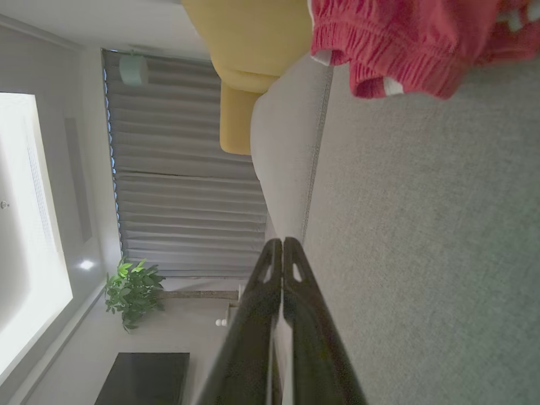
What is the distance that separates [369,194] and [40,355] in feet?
11.469

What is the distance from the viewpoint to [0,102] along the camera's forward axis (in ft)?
6.795

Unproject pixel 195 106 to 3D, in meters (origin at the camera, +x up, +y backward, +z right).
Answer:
(1.172, -3.513, -0.907)

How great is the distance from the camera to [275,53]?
3.006ft

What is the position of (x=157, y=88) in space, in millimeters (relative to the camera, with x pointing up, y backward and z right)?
(1340, -3413, -1323)

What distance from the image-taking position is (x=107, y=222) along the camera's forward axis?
12.075 ft

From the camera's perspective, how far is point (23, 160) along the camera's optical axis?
7.487 feet

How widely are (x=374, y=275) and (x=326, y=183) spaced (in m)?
0.153

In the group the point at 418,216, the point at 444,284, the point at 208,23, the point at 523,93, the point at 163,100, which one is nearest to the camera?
the point at 523,93

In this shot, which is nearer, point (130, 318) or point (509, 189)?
point (509, 189)

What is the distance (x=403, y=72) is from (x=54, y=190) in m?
3.559

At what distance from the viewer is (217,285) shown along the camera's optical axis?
3.903 metres

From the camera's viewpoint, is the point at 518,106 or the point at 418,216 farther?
the point at 418,216

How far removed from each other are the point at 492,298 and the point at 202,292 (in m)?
3.755

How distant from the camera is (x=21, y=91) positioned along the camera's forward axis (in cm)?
244.5

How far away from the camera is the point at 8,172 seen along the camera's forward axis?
2.117m

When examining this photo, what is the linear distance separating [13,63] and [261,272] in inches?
130.88

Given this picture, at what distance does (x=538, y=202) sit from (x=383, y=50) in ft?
0.300

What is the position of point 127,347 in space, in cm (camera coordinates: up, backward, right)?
(-153.9, -284.9, -151.7)

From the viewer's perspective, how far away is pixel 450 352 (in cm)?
12.9

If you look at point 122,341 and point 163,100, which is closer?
point 122,341

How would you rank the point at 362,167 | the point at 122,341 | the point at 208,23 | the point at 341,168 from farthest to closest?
the point at 122,341 → the point at 208,23 → the point at 341,168 → the point at 362,167

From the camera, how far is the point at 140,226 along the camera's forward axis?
3871 mm
